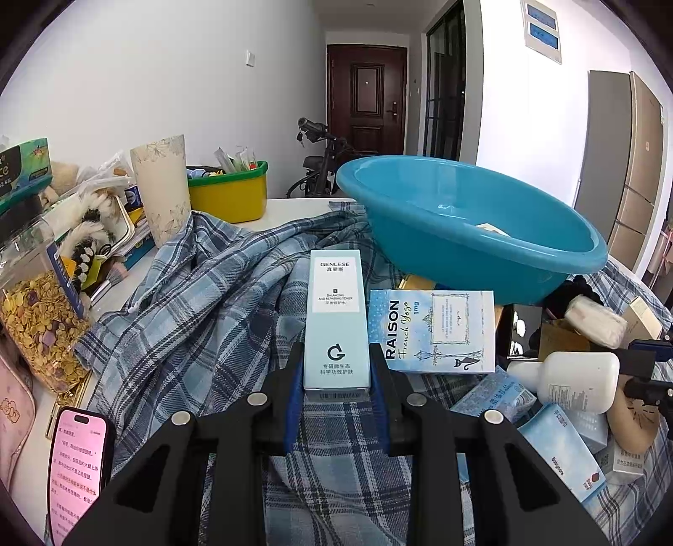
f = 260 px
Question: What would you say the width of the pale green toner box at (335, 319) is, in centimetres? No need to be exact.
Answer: I'd put it at 3 centimetres.

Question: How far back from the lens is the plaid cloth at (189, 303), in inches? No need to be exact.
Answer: 7 inches.

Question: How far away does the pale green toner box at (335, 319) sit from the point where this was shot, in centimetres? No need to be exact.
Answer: 12 centimetres.

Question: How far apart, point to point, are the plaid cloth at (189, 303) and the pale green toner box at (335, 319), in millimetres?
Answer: Roughly 121 millimetres in a straight line.

